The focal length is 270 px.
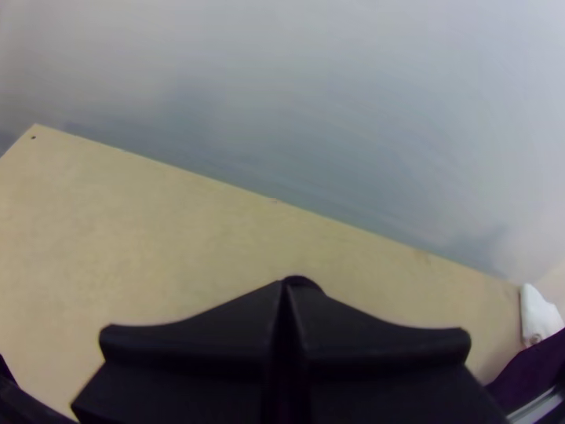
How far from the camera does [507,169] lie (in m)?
0.397

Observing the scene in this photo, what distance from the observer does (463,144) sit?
1.239 feet

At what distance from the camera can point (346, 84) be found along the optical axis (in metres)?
0.335

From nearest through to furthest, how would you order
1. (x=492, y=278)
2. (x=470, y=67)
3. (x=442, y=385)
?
(x=442, y=385), (x=470, y=67), (x=492, y=278)

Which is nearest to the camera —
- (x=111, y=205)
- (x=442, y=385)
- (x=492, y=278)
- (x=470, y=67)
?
(x=442, y=385)

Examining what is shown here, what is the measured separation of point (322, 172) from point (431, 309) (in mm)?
271

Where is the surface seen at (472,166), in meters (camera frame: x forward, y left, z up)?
(0.405, -0.348, 0.086)

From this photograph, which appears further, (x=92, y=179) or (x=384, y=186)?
(x=384, y=186)

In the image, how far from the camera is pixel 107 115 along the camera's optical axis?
367 millimetres

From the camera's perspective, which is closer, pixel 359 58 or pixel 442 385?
pixel 442 385

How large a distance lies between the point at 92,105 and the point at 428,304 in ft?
1.970

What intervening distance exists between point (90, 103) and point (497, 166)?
750 mm

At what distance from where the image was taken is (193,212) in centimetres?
26.3

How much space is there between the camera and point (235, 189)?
30.6 centimetres

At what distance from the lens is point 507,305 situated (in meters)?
0.401

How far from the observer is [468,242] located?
21.62 inches

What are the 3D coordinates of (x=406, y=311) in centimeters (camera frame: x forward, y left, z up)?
(28.7, -15.0, -11.9)

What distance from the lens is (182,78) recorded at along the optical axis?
33.3 cm

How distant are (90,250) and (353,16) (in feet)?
1.262

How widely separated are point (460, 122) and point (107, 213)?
0.492 m

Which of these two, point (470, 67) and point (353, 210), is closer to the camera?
point (470, 67)

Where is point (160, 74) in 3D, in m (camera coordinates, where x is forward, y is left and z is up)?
(0.327, 0.176, 0.199)

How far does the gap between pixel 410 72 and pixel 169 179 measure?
34.1 cm
